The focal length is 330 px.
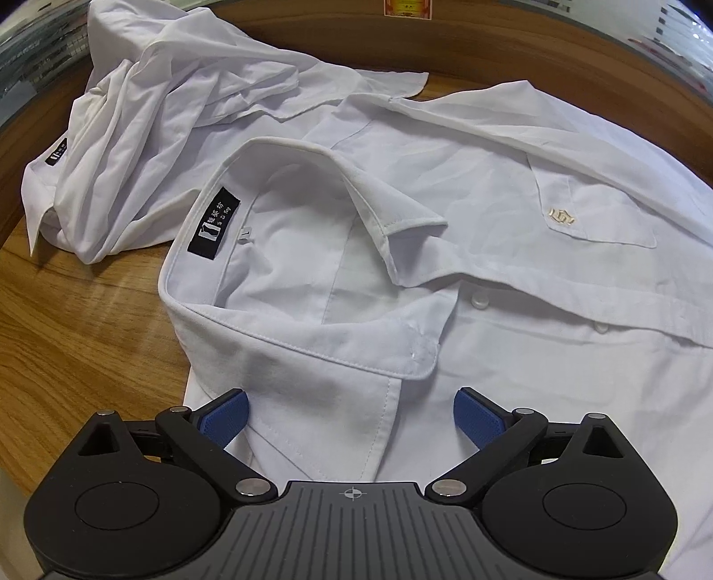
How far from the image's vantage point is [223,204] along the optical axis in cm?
18.2

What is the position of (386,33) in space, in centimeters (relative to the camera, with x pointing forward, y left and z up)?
(30.3, -4.0, 33.8)

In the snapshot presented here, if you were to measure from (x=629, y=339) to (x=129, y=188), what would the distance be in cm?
34.8

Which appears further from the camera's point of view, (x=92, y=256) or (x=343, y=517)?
(x=92, y=256)

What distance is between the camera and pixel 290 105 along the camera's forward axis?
0.278 meters

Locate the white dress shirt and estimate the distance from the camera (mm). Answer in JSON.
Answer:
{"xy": [513, 277], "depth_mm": 168}

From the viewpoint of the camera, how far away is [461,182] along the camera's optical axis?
21.4 cm

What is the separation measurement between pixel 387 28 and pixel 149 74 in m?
0.280

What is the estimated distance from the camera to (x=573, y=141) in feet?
0.753

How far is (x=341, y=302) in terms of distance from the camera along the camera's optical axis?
0.551ft

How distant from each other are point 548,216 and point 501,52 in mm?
250

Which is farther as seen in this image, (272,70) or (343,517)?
(272,70)

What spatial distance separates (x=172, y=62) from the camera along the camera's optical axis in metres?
0.195

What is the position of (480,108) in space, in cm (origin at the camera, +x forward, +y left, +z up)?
(25.6, -11.8, 18.9)

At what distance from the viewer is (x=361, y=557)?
43 millimetres

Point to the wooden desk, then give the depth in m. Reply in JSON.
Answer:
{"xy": [80, 321], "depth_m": 0.176}

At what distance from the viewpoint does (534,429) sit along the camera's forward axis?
0.262 feet

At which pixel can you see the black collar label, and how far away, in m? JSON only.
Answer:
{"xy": [214, 222], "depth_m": 0.176}

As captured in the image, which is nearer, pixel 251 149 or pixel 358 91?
pixel 251 149

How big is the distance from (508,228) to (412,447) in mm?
144
